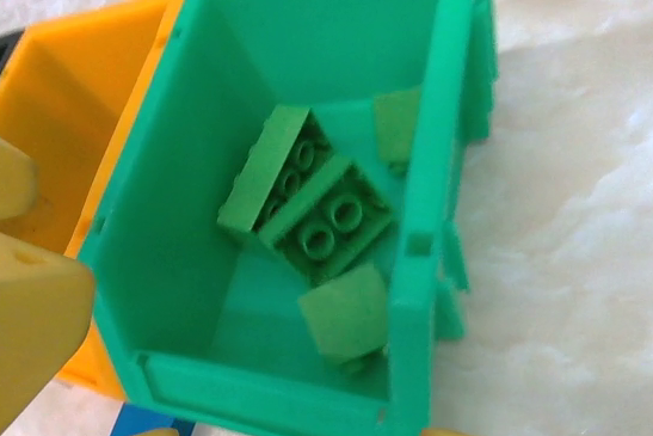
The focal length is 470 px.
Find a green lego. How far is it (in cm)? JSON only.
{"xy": [338, 213], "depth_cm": 19.5}
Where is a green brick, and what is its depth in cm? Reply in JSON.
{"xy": [290, 149], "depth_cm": 20.6}
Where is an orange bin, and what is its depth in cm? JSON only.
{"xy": [65, 99], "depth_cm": 27.2}
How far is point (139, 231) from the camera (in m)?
0.173
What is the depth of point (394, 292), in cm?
11.2
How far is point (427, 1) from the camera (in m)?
0.174
